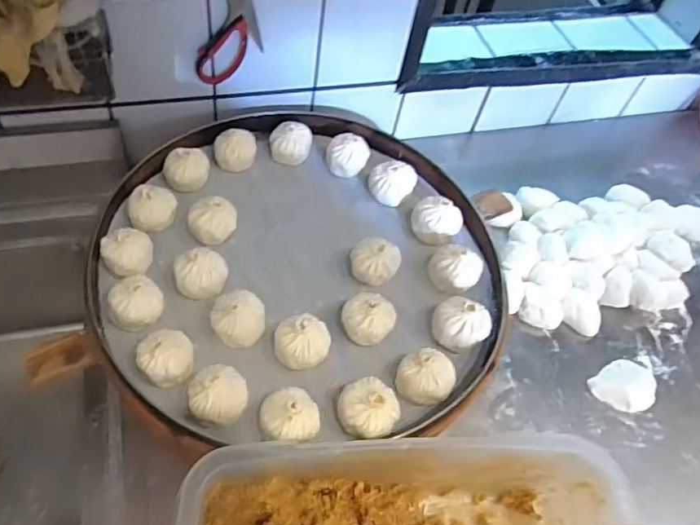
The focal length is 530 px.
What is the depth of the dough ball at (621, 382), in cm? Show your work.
Opposite edges: (586, 385), (657, 385)
True span: about 9.0 cm
Span in the image = 657 - 586 = 71 px
Distance from the camera = focal length * true span / span in the image = 530 * 9.0 / 71 = 67.2 cm
